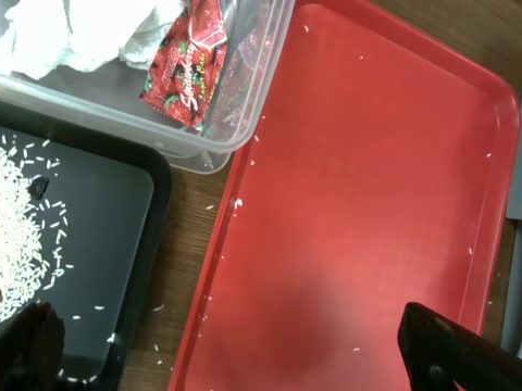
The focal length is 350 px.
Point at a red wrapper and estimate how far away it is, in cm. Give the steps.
Location: (187, 71)
Edges: (159, 49), (220, 71)
Apparent span = √((220 - 159)² + (71 - 49)²) = 65 px
Real span ≈ 5.0 cm
Depth = focal length × real span / apparent span = 350 × 5.0 / 65 = 26.9 cm
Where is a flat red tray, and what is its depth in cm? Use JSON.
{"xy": [373, 196], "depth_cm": 33.7}
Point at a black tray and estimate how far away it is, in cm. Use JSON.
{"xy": [100, 217], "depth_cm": 26.4}
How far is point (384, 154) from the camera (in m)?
0.34
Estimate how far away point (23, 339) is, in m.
0.08
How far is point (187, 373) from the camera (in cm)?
27.8
